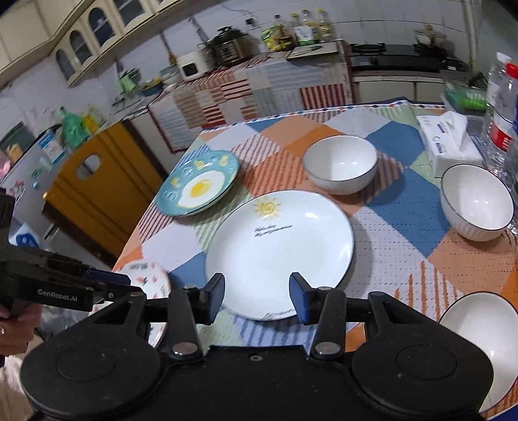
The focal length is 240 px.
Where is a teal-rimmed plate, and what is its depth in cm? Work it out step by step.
Pixel: (198, 183)
Endpoints: (159, 211), (236, 157)
Size in the image = sqrt((236 - 159)^2 + (211 - 157)^2) = 94 px
Physical size ≈ 19.1 cm
Depth = focal length * physical size / size in the image = 240 * 19.1 / 94 = 48.8 cm
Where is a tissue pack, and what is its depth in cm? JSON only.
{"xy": [446, 148], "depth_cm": 27.1}
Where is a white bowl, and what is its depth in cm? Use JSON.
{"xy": [339, 164], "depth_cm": 37.6}
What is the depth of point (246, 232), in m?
0.364
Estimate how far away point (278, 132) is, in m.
0.549
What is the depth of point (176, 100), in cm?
138.4
